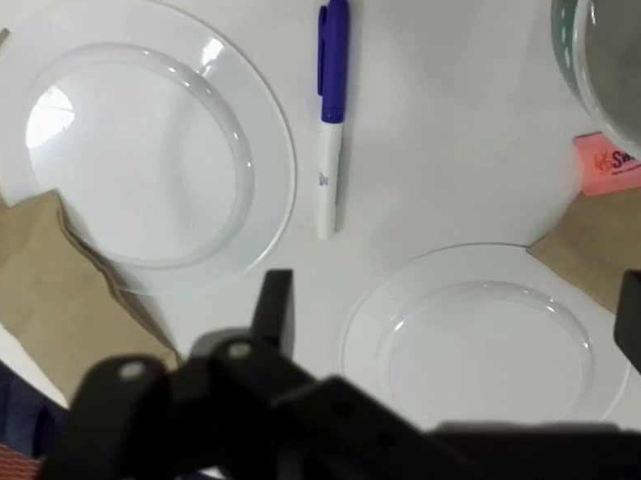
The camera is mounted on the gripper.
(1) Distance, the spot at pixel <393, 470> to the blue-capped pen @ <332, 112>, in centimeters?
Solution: 25.3 centimeters
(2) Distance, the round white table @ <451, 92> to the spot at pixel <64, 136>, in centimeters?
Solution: 22.1 centimeters
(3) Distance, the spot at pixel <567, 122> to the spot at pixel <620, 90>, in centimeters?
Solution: 4.3 centimeters
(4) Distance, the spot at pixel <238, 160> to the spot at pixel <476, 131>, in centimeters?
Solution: 13.4 centimeters
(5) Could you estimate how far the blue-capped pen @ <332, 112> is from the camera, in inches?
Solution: 12.3 inches
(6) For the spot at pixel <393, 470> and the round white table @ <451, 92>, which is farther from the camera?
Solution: The round white table @ <451, 92>
